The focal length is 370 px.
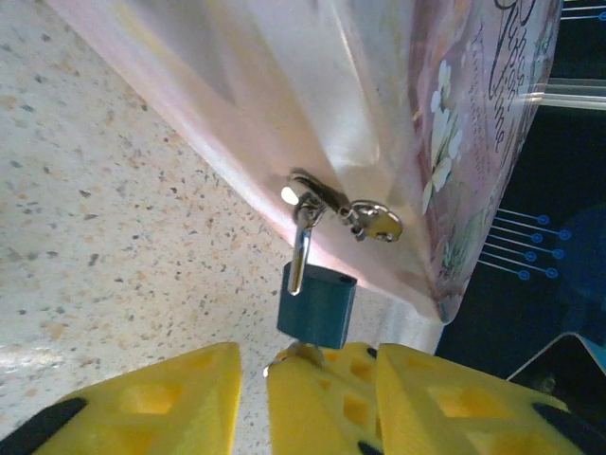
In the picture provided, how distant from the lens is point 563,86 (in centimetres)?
70.4

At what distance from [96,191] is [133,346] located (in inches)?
2.46

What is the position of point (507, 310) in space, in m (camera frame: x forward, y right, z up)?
(0.674, 0.378, -0.154)

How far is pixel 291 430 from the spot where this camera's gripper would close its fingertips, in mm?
41

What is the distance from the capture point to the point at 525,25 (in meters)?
0.14

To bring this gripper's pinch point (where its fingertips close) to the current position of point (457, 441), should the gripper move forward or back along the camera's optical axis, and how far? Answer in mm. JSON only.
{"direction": "back", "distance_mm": 40}

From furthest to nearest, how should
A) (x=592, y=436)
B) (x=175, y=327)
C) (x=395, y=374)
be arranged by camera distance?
(x=175, y=327), (x=395, y=374), (x=592, y=436)

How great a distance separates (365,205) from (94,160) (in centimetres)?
8.1

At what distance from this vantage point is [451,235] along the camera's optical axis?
0.436ft

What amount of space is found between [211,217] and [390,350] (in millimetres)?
96

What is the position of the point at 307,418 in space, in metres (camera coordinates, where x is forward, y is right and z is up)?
(0.117, 0.001, -0.061)

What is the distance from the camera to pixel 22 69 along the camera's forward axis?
0.09 m

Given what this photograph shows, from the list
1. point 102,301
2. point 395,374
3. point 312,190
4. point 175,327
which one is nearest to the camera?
point 395,374

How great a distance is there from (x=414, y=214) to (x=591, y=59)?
782 millimetres

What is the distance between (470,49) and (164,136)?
0.319ft

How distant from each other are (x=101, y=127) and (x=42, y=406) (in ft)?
0.30

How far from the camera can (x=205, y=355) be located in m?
0.08

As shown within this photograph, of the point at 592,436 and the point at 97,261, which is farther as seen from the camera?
the point at 97,261

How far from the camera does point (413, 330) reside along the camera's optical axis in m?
0.48

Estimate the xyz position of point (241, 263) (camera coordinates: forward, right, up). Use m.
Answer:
(0.176, -0.029, -0.017)

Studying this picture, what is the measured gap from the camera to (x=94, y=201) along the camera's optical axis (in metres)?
0.11

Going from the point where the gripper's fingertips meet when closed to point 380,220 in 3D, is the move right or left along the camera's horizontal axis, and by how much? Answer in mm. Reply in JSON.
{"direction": "right", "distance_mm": 20}

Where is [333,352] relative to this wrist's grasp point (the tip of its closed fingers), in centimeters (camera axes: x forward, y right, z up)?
(4.9, 1.1, -1.4)

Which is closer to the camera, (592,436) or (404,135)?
(592,436)

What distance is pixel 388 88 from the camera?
6.8cm

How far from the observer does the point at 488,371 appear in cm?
66.1

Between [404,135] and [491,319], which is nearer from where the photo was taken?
[404,135]
